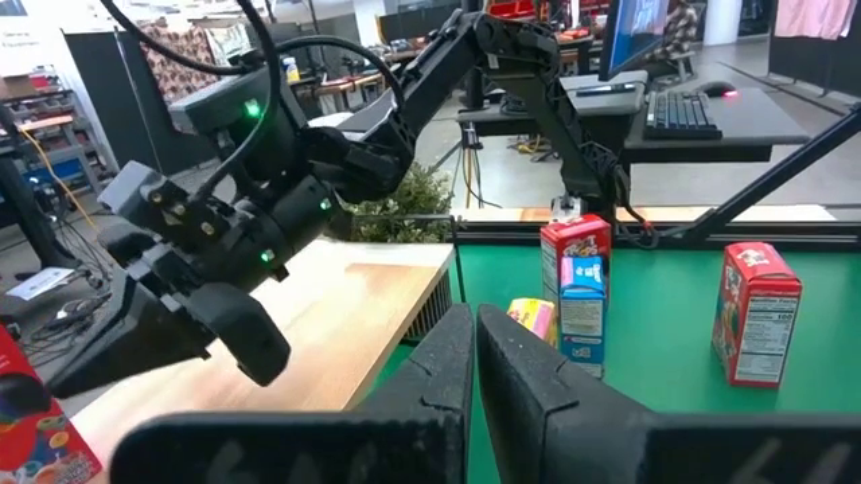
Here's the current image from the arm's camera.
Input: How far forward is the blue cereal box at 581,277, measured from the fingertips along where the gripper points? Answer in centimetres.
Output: 28.5 cm.
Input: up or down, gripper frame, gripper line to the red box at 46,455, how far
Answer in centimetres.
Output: Down 13.5 cm.
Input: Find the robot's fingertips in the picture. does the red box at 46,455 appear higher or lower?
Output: Lower.
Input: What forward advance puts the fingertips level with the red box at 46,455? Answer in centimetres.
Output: 8.8 cm.
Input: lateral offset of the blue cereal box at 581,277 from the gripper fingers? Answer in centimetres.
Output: Right 13.0 cm.
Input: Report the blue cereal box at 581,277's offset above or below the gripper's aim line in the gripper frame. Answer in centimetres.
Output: Down 11.5 cm.
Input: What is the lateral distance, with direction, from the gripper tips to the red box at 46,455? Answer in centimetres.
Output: Left 22.5 cm.
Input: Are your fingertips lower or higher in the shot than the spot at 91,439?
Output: Higher.
